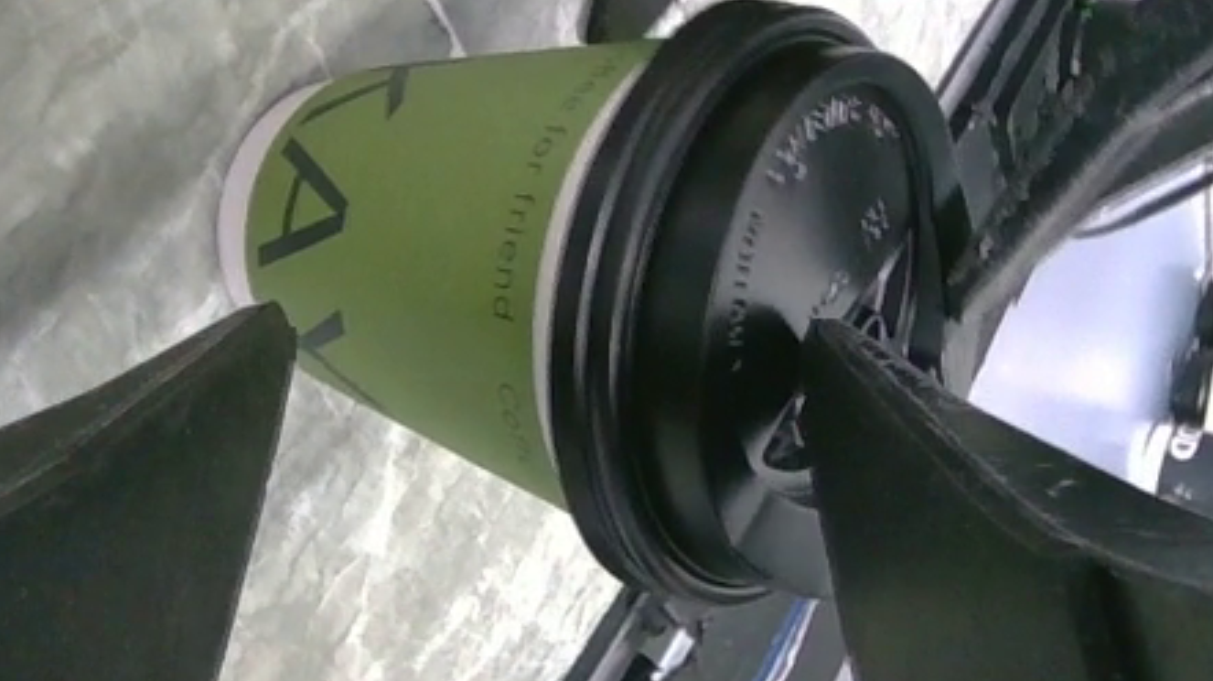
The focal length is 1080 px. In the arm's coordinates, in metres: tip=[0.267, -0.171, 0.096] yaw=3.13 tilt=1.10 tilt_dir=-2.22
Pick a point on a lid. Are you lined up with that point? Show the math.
Lid: at (767, 319)
Where the gripper would land if lowered vertically: (540, 340)
Gap right in the picture ~ 0.009 m
Gap up in the picture ~ 0.006 m
Picture right, in the arm's axes = (cos(yaw), sin(yaw)) = (cos(3.13), sin(3.13)) = (-1.000, 0.012)
Picture up, in the arm's axes = (-sin(yaw), cos(yaw)) = (-0.012, -1.000)
Move = gap right * picture right + gap up * picture up = 0.009 * (-1.000, 0.012) + 0.006 * (-0.012, -1.000) = (-0.009, -0.006) m
Target = tip + move = (0.267, -0.171) + (-0.009, -0.006) = (0.258, -0.177) m
Length of the move = sqrt((-0.009)**2 + (-0.006)**2) = 0.011 m
Lined up (within 0.02 m)? 0.011 < 0.02, so yes
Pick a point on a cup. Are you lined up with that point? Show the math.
Cup: at (454, 273)
Where the gripper would land if lowered vertically: (540, 340)
Gap right in the picture ~ -0.005 m
Gap up in the picture ~ 0.009 m
Picture right, in the arm's axes = (cos(yaw), sin(yaw)) = (cos(3.13), sin(3.13)) = (-1.000, 0.012)
Picture up, in the arm's axes = (-sin(yaw), cos(yaw)) = (-0.012, -1.000)
Move = gap right * picture right + gap up * picture up = -0.005 * (-1.000, 0.012) + 0.009 * (-0.012, -1.000) = (0.005, -0.009) m
Target = tip + move = (0.267, -0.171) + (0.005, -0.009) = (0.272, -0.180) m
Length of the move = sqrt(0.005**2 + (-0.009)**2) = 0.010 m
Lined up (within 0.02 m)? 0.010 < 0.02, so yes
